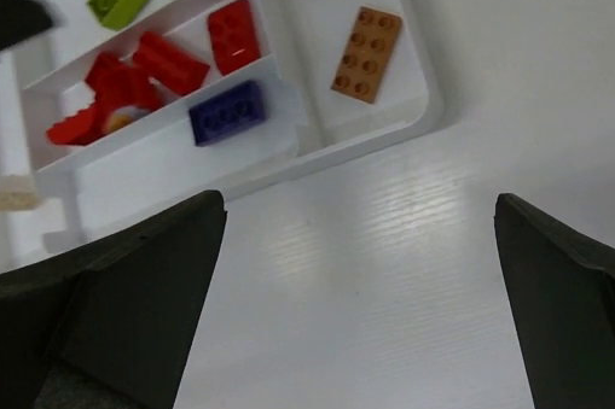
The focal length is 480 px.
Operator: To tow the tan lego at (373, 35) over to the red lego at (232, 25), which way should the robot drag it, right or left?
A) right
B) left
Robot: B) left
Operator: Which side of the red lego at (232, 25), left or right in the image, would need padding to protect it from a sideways knock against the tan lego at (373, 35)?
A) left
B) right
Robot: B) right
Operator: Trimming the image from the top edge downward, which of the blue-purple lego at (235, 111) or the red lego at (232, 25) stays visible longer?
A) the blue-purple lego
B) the red lego
Robot: A) the blue-purple lego
Operator: Using top-left origin pixel coordinates, which of the tan lego at (373, 35) or the blue-purple lego at (235, 111) has the minimum vertical coordinate?
A) the tan lego
B) the blue-purple lego
Robot: A) the tan lego
